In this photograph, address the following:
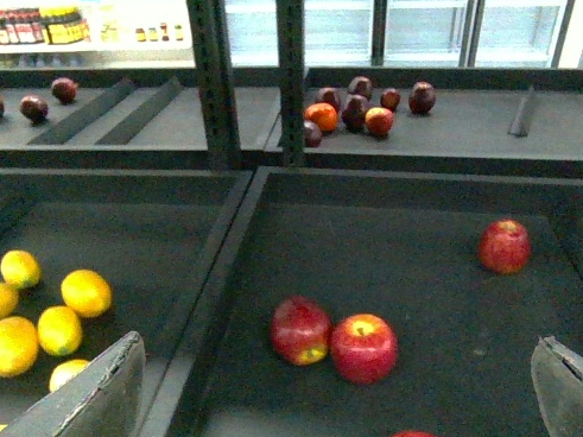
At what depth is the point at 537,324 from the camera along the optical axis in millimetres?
670

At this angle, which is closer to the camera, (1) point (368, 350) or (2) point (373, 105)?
(1) point (368, 350)

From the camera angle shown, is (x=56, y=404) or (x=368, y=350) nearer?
(x=56, y=404)

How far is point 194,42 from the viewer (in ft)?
2.786

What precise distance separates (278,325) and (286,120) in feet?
1.461

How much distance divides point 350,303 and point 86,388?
26.28 inches

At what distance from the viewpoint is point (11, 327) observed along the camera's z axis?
628 millimetres

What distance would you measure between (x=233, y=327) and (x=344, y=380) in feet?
0.609

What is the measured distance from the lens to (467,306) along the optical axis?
0.710m

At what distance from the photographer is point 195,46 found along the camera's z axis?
2.804ft

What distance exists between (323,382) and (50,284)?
1.646ft

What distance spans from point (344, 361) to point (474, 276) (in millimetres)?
330

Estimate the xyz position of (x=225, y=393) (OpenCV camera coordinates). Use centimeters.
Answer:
(-8.4, 22.1, 58.3)

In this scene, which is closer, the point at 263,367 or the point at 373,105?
the point at 263,367

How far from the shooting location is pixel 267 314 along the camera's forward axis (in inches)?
27.83

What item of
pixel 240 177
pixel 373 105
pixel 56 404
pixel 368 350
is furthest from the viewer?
pixel 373 105

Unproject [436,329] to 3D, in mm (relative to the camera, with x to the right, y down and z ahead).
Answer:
(209, 161, 671)

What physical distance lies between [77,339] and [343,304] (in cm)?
38.9

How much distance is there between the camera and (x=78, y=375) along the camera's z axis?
0.269 ft

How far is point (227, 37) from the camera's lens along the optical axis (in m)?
0.873

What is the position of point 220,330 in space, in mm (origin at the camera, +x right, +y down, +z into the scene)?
(-98, 155, 644)

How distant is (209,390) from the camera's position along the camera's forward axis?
1.930 feet

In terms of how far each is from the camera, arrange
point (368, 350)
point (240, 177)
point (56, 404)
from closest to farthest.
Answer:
point (56, 404) → point (368, 350) → point (240, 177)
